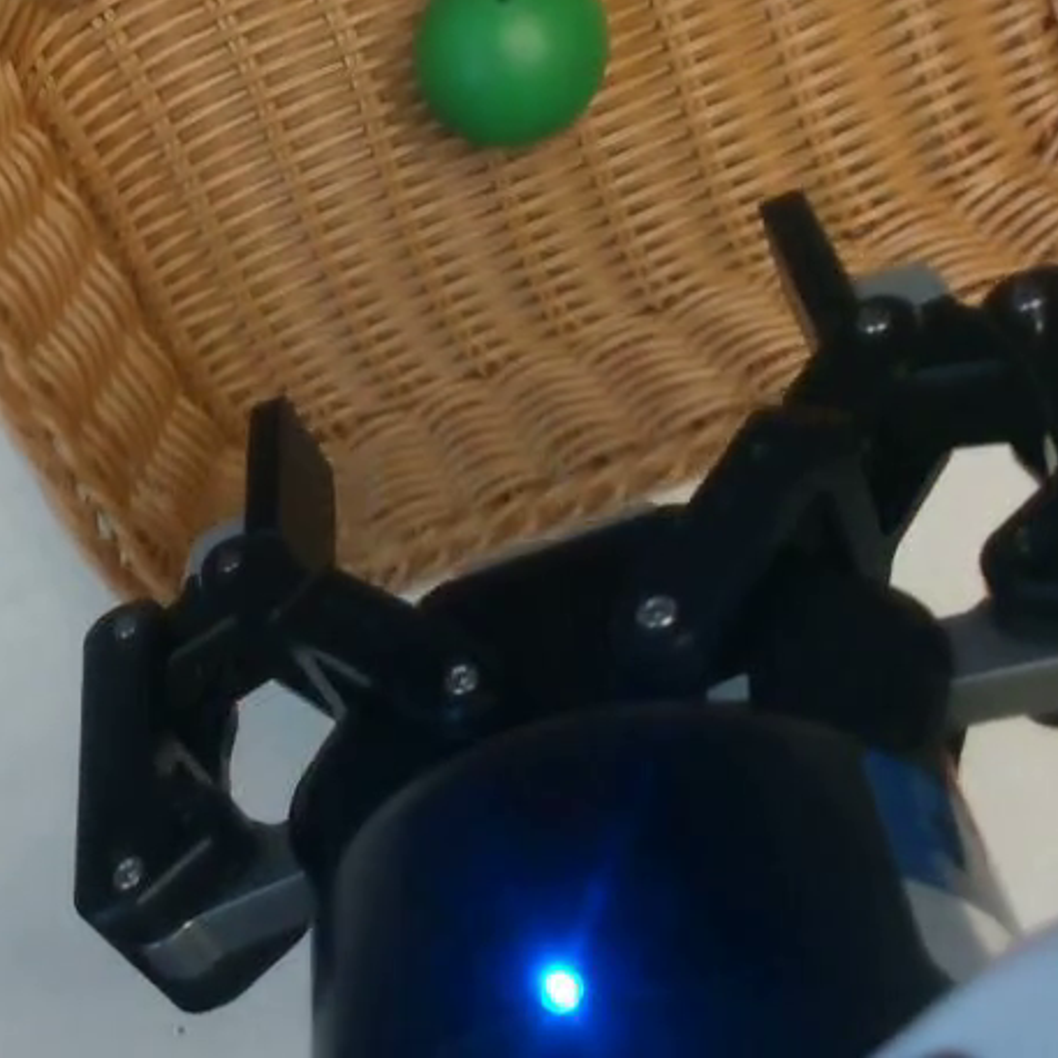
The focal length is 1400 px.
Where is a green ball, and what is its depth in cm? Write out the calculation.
Pixel: (512, 45)
Endpoints: (413, 47), (605, 47)
Size in pixels = 605 - 413 = 192 px
Real size ≈ 4.6 cm
Distance = focal length · real size / size in pixels = 1400 · 4.6 / 192 = 33.5 cm
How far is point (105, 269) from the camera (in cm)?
36.2
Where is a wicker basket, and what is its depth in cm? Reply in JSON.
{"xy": [35, 320], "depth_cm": 33.6}
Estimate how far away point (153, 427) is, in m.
0.368
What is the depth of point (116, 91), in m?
0.353
